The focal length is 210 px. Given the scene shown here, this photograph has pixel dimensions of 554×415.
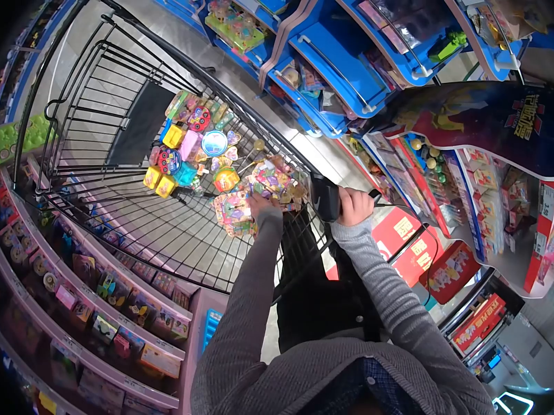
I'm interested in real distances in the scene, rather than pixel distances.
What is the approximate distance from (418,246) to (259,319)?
1786mm

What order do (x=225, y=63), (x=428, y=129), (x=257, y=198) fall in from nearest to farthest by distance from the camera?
(x=428, y=129)
(x=257, y=198)
(x=225, y=63)

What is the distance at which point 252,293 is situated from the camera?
0.362 metres

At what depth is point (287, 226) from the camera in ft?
2.444

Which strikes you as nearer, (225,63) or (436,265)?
(436,265)

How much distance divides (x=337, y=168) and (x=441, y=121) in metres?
0.902

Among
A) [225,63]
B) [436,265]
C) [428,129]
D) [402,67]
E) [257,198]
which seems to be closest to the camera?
[402,67]

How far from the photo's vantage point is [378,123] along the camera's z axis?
0.653 m

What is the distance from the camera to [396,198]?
117.9cm

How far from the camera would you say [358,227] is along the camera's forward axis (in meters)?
0.398

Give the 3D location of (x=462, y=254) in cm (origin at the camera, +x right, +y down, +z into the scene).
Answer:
(87.9, 22.4, 71.1)

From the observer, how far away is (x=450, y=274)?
2.279ft

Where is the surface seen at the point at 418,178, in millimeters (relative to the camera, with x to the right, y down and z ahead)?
(491, -105, 623)

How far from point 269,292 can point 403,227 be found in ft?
4.759

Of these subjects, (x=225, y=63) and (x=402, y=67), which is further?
(x=225, y=63)

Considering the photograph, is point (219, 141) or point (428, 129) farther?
point (219, 141)

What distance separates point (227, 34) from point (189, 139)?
0.404 metres

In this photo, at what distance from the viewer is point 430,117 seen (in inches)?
16.78

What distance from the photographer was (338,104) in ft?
2.436

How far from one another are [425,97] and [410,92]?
12.9cm

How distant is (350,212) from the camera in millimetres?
382

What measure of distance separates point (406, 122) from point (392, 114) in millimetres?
122

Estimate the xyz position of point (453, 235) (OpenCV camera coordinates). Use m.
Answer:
(0.793, 0.126, 0.713)
